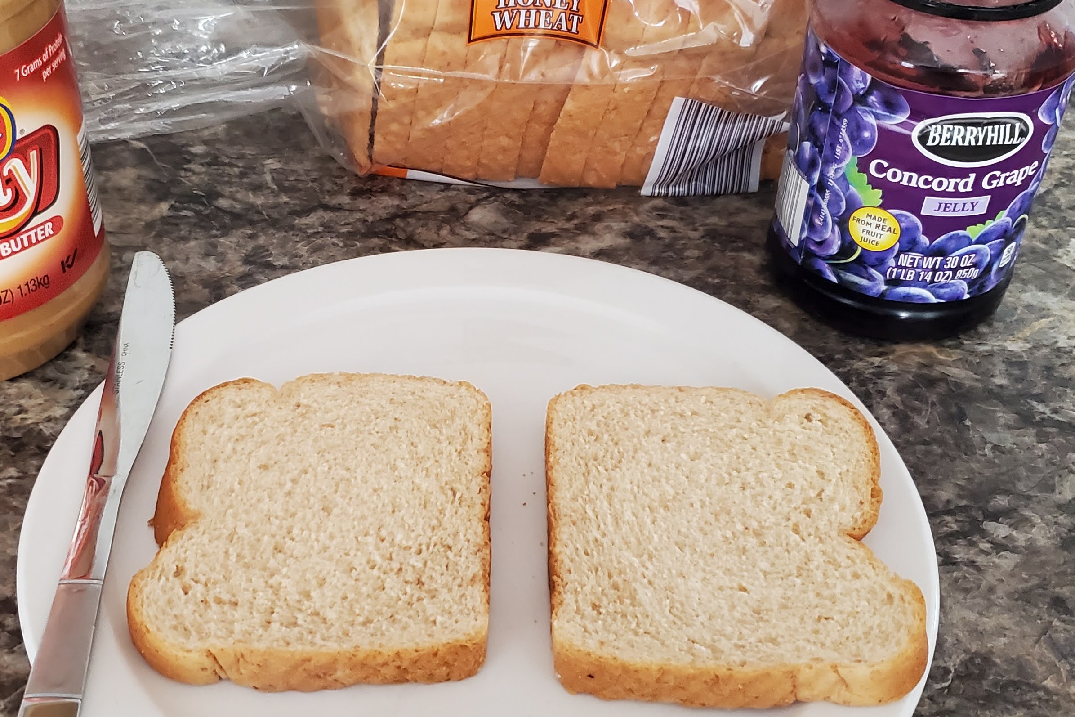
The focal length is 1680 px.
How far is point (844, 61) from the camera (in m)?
0.543
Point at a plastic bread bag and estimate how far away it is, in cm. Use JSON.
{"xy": [443, 10], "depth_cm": 63.1}
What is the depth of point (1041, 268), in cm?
64.1
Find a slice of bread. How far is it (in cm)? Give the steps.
Position in the image: (722, 552)
Endpoints: (548, 461), (925, 653)
Size in pixels = √((925 - 548)² + (653 - 461)²) = 423 px
True size ≈ 12.6 cm
Depth = focal length · true size / size in pixels = 1680 · 12.6 / 423 = 50.0 cm
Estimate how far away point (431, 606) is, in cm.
48.5
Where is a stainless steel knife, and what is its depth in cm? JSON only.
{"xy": [86, 568], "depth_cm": 49.1}
